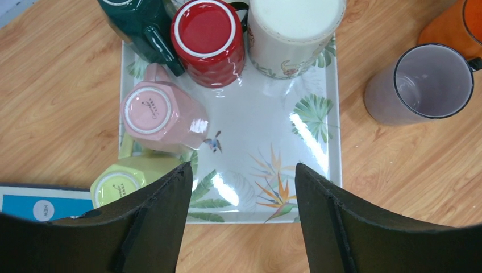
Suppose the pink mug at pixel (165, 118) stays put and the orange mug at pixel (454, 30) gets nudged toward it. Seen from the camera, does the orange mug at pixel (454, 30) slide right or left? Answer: left
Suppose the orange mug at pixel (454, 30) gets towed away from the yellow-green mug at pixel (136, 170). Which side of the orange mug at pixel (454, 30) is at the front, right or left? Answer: right
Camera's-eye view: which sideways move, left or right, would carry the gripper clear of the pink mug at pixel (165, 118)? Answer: right
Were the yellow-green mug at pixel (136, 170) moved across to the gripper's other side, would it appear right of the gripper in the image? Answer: yes
